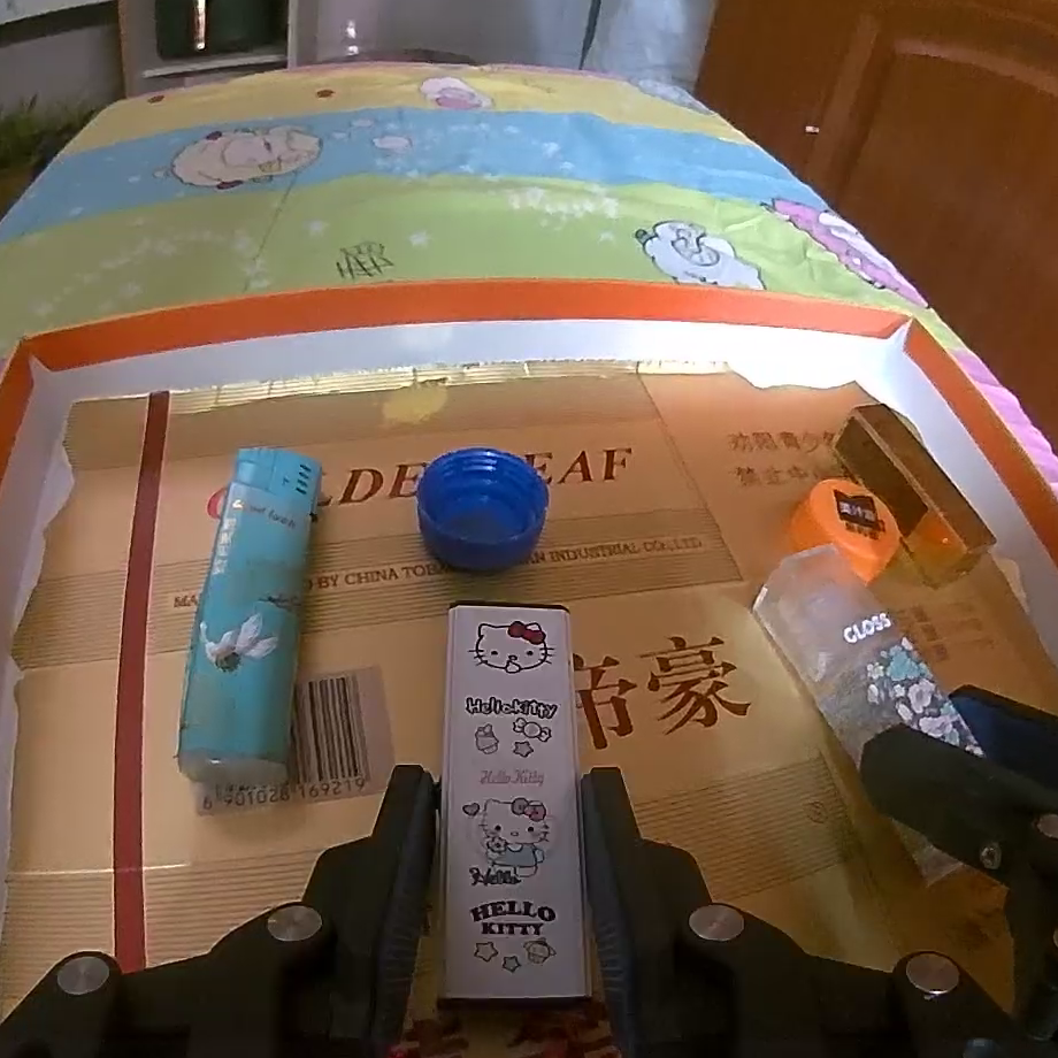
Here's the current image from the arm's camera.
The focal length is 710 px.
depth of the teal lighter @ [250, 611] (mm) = 139
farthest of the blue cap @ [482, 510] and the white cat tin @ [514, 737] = blue cap
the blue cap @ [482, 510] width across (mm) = 30
